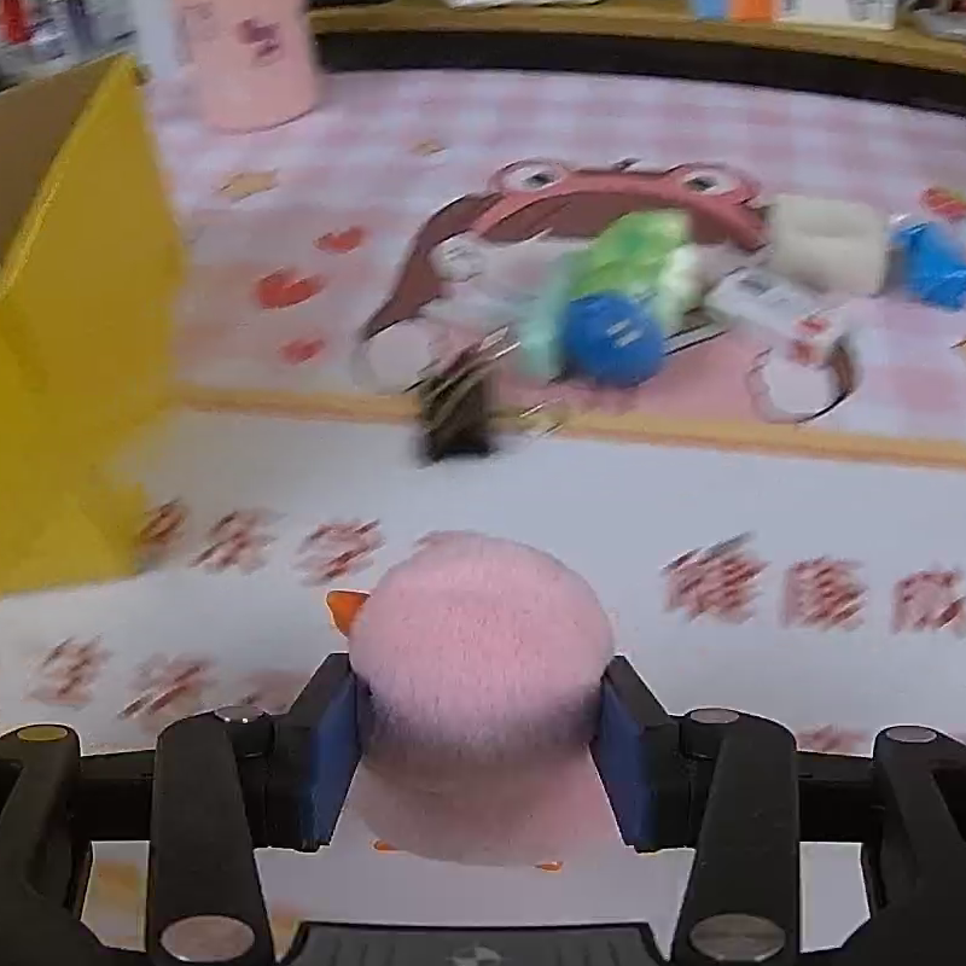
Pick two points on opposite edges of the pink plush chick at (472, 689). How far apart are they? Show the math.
True size ≈ 5.1 cm
Opposite edges: (470, 532), (475, 862)
Size in pixels = √((475 - 470)² + (862 - 532)²) = 330 px
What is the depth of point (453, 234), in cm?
44.2
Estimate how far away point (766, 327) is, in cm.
36.9
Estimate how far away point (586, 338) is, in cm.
33.0
